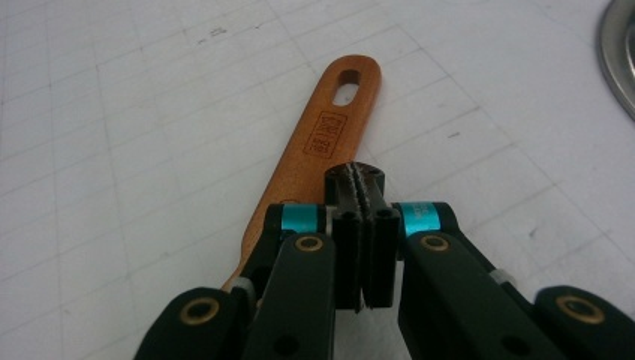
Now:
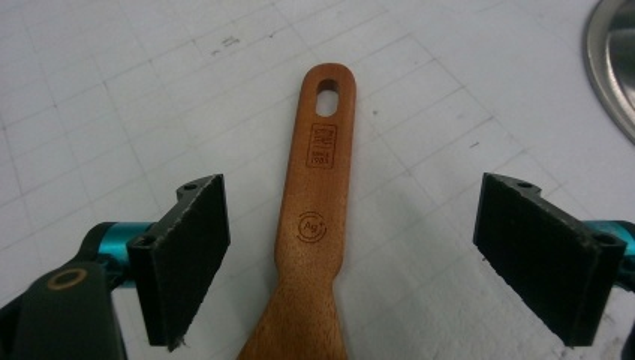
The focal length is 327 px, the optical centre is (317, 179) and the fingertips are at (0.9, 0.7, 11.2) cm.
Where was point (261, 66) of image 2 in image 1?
[241, 54]
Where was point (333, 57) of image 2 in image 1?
[314, 46]
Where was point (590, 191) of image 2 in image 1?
[593, 192]
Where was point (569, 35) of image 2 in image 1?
[581, 25]
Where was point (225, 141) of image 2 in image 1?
[191, 121]
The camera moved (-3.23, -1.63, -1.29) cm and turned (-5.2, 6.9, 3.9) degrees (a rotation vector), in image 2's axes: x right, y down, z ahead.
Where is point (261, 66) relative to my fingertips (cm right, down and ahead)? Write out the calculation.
Same point in image 1: (241, 54)
Lens distortion: small
Without the rotation = (241, 54) rotated by (5.2, -6.9, -3.9) degrees = (184, 20)
Shift in x = 184 - 261 = -77 px
Pixels from centre = 184 - 317 = -133 px
Depth = (focal length * move right - pixels from centre * move ahead) / shift = (327 * (-3.23) - (-133) * (-1.29)) / (-77) = (-1056.21 - 171.57) / (-77) = -1227.78 / (-77) = 15.9 cm
Right of the camera = (x - centre x) * depth / focal length = (261 - 317) * 15.9 / 327 = -2.7 cm
Down from the camera = (y - centre y) * depth / focal length = (66 - 179) * 15.9 / 327 = -5.5 cm
Offset = (right, down, depth) - fingertips = (-2.7, -5.5, 15.9) - (0.9, 0.7, 11.2) = (-3.6, -6.2, 4.7) cm
Between the fingers? no
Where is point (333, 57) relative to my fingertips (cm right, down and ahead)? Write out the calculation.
Same point in image 1: (314, 46)
Lens distortion: small
Without the rotation = (314, 46) rotated by (5.2, -6.9, -3.9) degrees = (263, 10)
Shift in x = 263 - 333 = -70 px
Pixels from centre = 263 - 317 = -54 px
Depth = (focal length * move right - pixels from centre * move ahead) / shift = (327 * (-3.23) - (-54) * (-1.29)) / (-70) = (-1056.21 - 69.66) / (-70) = -1125.87 / (-70) = 16.1 cm
Right of the camera = (x - centre x) * depth / focal length = (333 - 317) * 16.1 / 327 = 0.8 cm
Down from the camera = (y - centre y) * depth / focal length = (57 - 179) * 16.1 / 327 = -6.0 cm
Offset = (right, down, depth) - fingertips = (0.8, -6.0, 16.1) - (0.9, 0.7, 11.2) = (-0.1, -6.7, 4.9) cm
Between the fingers? no
